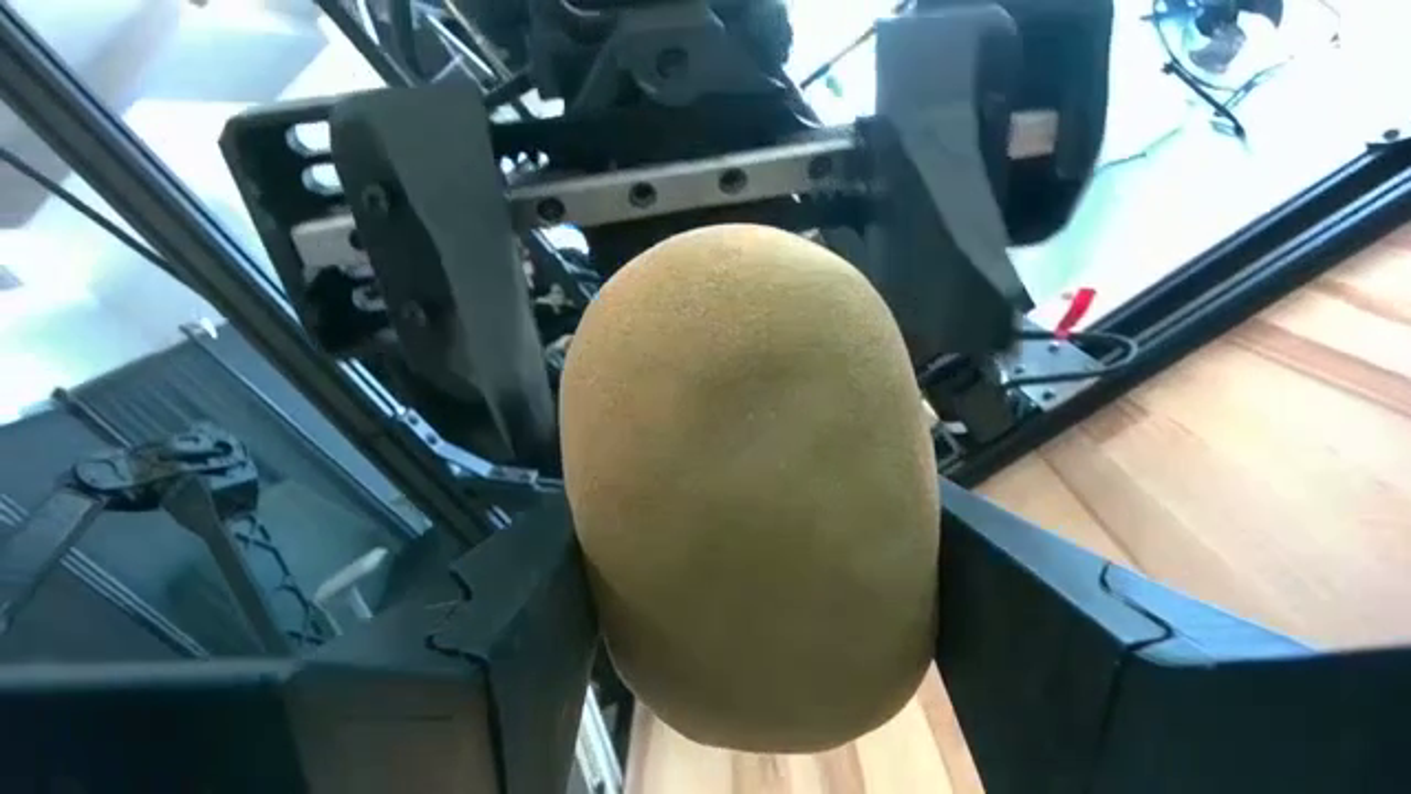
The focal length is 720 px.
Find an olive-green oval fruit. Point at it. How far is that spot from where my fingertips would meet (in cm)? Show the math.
Where the fingertips would meet: pixel (770, 515), depth ~ 10.9 cm
Olive-green oval fruit: pixel (752, 453), depth ~ 7.6 cm
Forward = object depth - fingertip depth = 7.6 - 10.9 = -3.3 cm
Right of the fingertips ~ -0.5 cm
Down from the fingertips ~ -1.2 cm
Total distance = sqrt(forward**2 + right**2 + down**2) = sqrt((-3.3)**2 + (-0.5)**2 + (-1.2)**2) = 3.5 cm
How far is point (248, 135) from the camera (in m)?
0.138
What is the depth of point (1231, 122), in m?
2.460
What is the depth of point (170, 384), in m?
2.842
